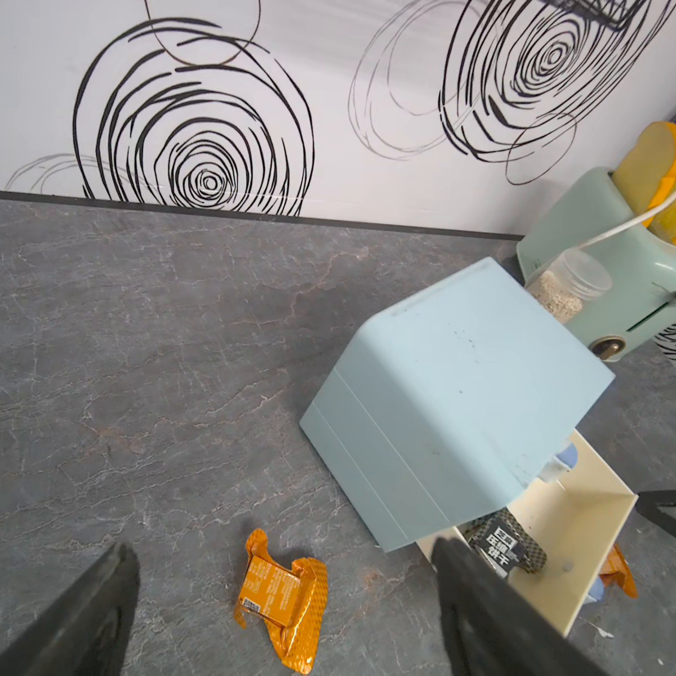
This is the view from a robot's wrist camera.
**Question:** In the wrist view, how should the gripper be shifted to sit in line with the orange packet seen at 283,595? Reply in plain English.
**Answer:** The lateral and vertical move bringing the gripper in line with the orange packet seen at 283,595 is 0.001 meters left and 0.198 meters down.

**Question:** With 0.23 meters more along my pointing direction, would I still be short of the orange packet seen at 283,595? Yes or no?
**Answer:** No.

